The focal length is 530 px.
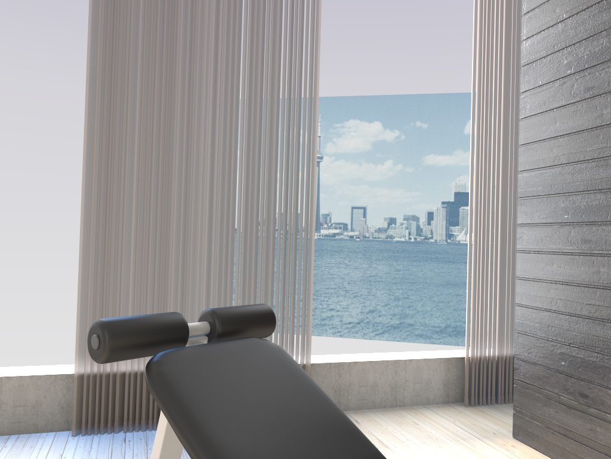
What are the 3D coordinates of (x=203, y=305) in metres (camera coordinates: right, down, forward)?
(-0.49, 0.36, 2.54)

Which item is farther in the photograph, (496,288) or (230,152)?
(496,288)

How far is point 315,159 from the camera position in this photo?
107 inches

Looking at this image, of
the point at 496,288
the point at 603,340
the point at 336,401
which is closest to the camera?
the point at 603,340

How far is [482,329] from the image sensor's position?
301cm

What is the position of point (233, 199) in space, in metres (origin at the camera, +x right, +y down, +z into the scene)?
(-0.36, -0.14, 2.59)

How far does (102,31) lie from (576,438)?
107 inches

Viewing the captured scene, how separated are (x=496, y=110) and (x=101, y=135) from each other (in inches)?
84.3

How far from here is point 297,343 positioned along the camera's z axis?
267 cm

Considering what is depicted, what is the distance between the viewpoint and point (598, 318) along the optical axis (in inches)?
81.7

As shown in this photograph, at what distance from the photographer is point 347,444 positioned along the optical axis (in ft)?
3.20

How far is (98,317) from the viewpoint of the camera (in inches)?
95.3

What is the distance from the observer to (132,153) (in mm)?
2480

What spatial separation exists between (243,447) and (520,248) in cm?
201

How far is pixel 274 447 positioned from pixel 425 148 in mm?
31616

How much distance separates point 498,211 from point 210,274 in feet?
5.49

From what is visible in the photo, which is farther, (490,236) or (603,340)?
(490,236)

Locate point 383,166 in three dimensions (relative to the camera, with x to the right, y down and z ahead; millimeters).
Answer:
(4672, -3777, 31749)

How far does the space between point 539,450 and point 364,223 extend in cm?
2969

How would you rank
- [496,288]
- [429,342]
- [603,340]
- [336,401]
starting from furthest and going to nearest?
[429,342] > [496,288] > [336,401] > [603,340]

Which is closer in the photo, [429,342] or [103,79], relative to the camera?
[103,79]

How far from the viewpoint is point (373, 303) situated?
31658mm

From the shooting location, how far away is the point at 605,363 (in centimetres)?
203
